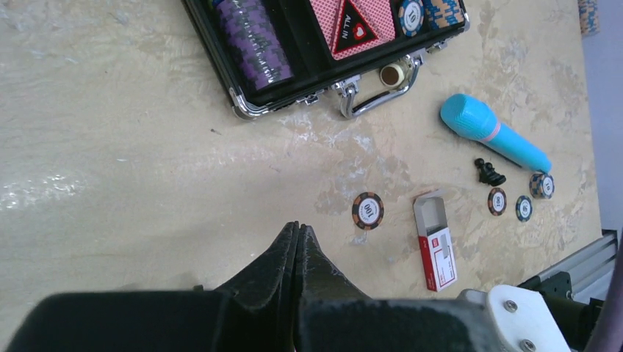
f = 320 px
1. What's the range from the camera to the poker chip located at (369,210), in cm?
33.1 cm
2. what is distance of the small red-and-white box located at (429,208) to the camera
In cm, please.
36.8 cm
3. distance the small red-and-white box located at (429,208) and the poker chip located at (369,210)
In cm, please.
8.5 cm
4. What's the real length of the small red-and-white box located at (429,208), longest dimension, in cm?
11.1 cm
